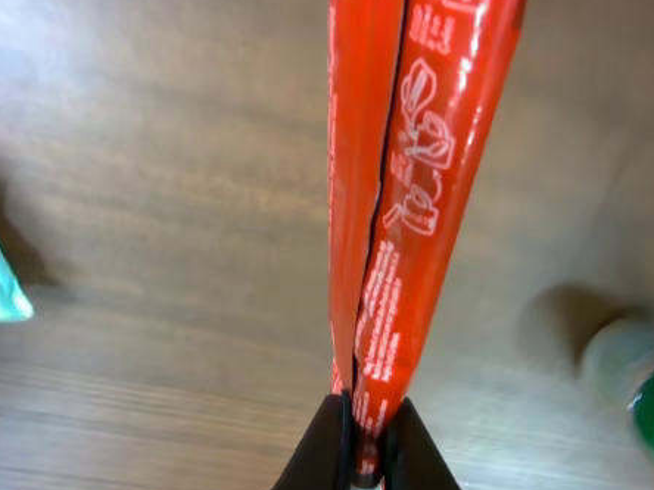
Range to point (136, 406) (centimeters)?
32.0

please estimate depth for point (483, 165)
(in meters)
0.285

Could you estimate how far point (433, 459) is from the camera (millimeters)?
66

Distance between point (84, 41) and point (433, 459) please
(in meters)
0.282

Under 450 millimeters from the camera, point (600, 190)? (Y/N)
Y

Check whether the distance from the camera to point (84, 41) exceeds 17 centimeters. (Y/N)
Y

